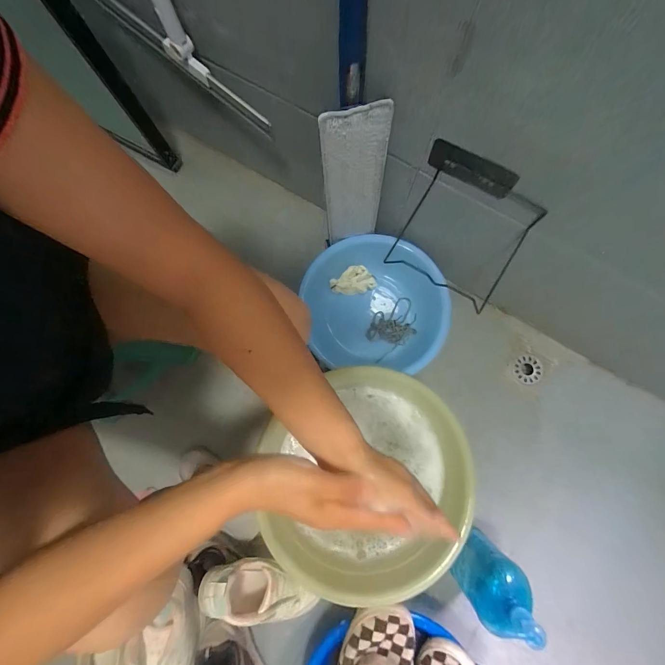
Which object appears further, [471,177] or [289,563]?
[289,563]

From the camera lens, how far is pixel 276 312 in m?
0.295

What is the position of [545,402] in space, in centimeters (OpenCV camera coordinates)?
(51.0, 16.8, 74.9)

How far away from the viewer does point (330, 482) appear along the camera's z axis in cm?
26.7

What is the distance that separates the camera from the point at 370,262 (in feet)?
2.462

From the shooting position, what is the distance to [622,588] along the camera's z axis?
0.663m

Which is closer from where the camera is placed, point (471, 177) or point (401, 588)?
point (471, 177)

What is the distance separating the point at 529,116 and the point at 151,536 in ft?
1.933

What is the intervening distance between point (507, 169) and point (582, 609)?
897 mm

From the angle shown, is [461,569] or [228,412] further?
[228,412]

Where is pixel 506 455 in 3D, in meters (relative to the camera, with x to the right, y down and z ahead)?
(0.414, 0.292, 0.746)

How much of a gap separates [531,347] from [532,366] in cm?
4.6

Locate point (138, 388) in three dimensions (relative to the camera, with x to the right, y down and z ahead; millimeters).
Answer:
(-444, 127, 715)

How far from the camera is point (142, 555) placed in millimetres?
242

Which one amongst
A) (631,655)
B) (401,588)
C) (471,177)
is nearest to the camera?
(471,177)

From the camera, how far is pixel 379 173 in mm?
535

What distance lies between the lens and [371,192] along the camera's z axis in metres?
0.578

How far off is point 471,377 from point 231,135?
2.773ft

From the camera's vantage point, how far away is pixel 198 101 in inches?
27.89

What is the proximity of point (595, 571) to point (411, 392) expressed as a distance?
1.888 feet

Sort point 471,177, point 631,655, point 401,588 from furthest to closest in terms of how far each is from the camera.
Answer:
1. point 631,655
2. point 401,588
3. point 471,177

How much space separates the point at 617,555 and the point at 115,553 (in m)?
0.953

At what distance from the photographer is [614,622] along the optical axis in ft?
2.132
